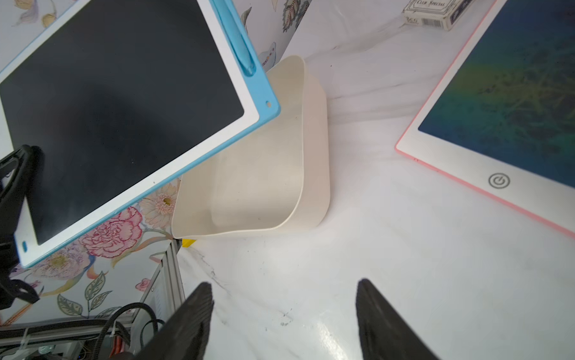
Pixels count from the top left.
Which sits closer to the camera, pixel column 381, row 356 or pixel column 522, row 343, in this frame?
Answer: pixel column 381, row 356
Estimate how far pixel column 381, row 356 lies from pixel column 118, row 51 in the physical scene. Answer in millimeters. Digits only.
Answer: 254
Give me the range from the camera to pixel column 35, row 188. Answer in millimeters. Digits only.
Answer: 192
